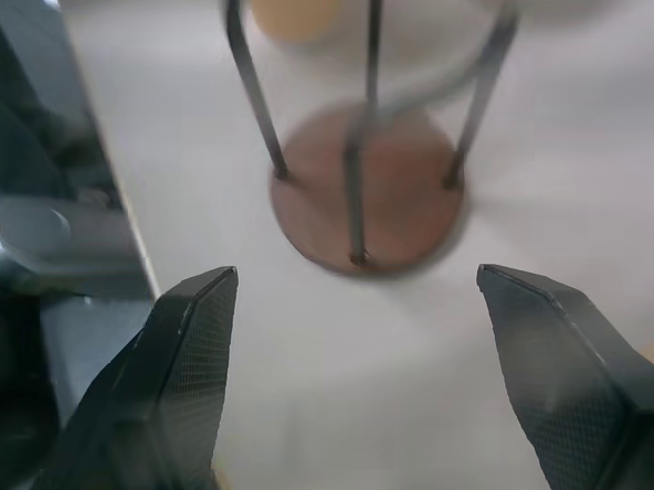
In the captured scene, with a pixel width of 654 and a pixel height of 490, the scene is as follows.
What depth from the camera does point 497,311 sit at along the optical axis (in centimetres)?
9.6

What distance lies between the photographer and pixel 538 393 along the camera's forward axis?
0.253ft

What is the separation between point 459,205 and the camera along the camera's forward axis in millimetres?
232

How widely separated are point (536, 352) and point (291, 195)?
0.178m

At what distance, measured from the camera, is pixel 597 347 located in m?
0.066

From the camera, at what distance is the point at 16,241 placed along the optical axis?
0.342m

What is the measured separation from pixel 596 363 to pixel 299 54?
0.855 ft

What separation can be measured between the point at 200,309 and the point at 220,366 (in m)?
0.016

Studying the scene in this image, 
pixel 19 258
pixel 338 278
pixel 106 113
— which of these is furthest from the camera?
pixel 19 258

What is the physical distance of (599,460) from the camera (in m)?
0.064

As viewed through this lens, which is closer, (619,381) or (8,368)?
(619,381)

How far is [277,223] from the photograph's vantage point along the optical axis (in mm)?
238

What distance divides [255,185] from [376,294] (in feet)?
0.304

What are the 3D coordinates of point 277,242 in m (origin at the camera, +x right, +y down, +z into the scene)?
(-0.027, -0.002, 0.237)

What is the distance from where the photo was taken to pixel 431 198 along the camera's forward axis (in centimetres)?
23.4

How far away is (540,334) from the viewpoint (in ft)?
0.254

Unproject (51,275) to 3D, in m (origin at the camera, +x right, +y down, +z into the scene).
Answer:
(-0.231, 0.025, 0.357)

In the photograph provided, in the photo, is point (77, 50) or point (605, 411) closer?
point (605, 411)

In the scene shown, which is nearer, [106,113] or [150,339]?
[150,339]

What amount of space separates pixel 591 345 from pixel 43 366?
1.349 ft

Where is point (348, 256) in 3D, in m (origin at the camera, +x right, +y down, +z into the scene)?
(0.011, 0.006, 0.227)

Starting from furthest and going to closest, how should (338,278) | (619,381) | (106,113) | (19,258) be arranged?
(19,258)
(106,113)
(338,278)
(619,381)

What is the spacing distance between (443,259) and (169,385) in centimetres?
18.5
